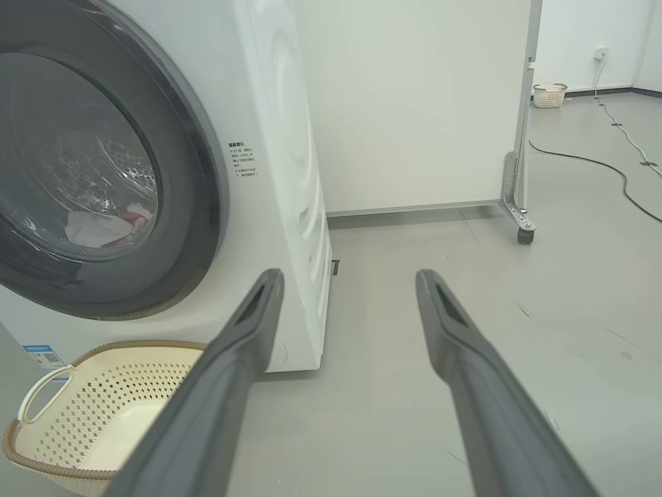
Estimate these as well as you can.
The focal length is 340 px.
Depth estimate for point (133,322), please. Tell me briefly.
Close to 0.577 m.
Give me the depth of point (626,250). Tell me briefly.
It's roughly 0.875 m from the lens.
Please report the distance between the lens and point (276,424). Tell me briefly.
Close to 0.567 m.
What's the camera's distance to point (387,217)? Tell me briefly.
Approximately 1.222 m.
